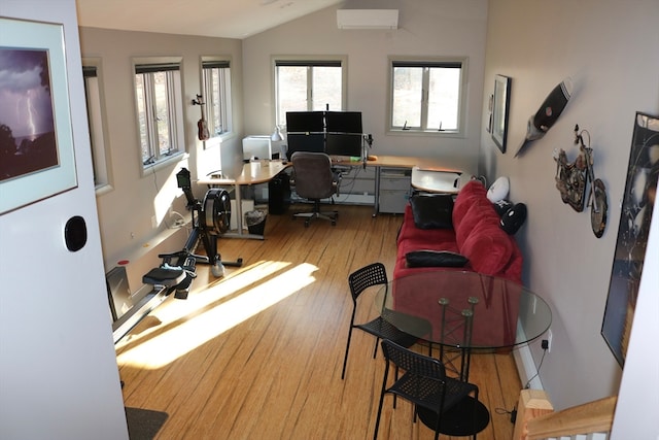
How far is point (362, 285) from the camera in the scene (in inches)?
152

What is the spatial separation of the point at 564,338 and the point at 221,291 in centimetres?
322

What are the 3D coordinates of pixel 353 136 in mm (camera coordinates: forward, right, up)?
(7594, 334, 1151)

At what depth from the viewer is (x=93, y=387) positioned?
2234 millimetres

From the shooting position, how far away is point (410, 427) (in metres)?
3.38

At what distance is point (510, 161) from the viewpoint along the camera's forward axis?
5.19m

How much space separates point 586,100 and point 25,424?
296 cm

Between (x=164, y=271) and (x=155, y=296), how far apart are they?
9.5 inches

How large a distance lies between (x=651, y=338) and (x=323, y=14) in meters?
7.43

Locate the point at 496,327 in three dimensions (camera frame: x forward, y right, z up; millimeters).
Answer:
(3197, 972, -622)

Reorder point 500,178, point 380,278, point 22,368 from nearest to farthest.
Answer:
point 22,368, point 380,278, point 500,178

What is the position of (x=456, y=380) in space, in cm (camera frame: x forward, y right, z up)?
(302, 70, -88)

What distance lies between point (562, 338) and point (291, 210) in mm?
5342

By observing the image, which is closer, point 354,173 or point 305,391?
point 305,391

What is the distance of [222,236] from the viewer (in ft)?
22.3

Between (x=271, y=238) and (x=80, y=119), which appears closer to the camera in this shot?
(x=80, y=119)

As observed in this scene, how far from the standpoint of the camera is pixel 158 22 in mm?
4984

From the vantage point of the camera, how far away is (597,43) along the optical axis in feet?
9.30

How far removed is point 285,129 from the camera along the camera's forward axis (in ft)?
27.6

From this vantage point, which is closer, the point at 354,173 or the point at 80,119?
the point at 80,119

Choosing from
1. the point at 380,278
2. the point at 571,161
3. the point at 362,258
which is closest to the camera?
the point at 571,161

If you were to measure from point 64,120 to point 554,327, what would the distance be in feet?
9.33

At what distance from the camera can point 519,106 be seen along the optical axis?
486 centimetres
